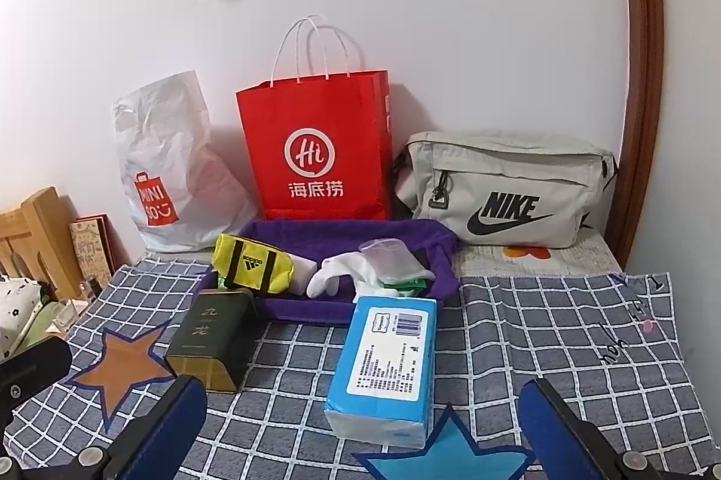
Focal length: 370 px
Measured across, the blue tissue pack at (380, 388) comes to nine centimetres.
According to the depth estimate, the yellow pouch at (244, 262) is forty-six centimetres from the camera.
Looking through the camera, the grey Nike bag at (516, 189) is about fifty-three centimetres away.
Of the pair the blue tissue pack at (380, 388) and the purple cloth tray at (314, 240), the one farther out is the purple cloth tray.
